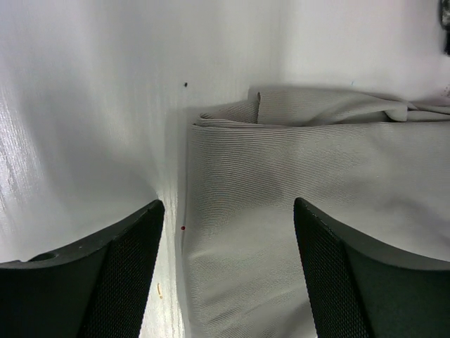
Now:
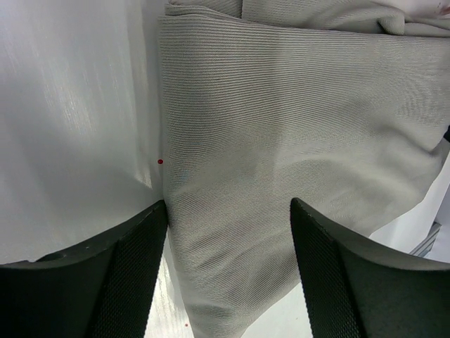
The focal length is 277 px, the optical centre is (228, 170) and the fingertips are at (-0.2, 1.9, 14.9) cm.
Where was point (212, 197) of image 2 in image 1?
[225, 260]
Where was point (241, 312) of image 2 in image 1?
out of view
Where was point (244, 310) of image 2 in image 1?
out of view
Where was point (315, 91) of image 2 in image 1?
[318, 174]
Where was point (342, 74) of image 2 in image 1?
[343, 159]
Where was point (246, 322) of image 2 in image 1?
out of view
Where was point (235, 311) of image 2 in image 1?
out of view
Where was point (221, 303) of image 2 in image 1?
out of view
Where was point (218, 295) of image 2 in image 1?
out of view
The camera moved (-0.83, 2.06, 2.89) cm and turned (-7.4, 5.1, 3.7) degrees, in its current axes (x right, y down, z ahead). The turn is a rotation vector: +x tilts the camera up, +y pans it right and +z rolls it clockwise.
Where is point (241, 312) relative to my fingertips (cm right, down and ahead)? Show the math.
In image 1: out of view, so can't triangulate
Depth by eye ~ 17.2 cm
Right of the camera = (x - centre x) * depth / focal length = (241 - 228) * 17.2 / 277 = 0.8 cm
Down from the camera = (y - centre y) * depth / focal length = (312 - 170) * 17.2 / 277 = 8.8 cm
From the fingertips = (right, down, depth) - fingertips = (0.8, 8.8, 17.2) - (-0.2, 1.9, 14.9) = (1.0, 6.9, 2.3) cm
If I closed now, would that point be between the fingertips? no
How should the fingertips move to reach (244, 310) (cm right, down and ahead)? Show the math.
In image 1: out of view, so can't triangulate
Depth by eye ~ 17.3 cm
Right of the camera ~ 1.0 cm
Down from the camera ~ 8.9 cm
From the fingertips = (right, down, depth) - fingertips = (1.0, 8.9, 17.3) - (-0.2, 1.9, 14.9) = (1.2, 7.0, 2.4) cm
If I closed now, would that point be between the fingertips? no
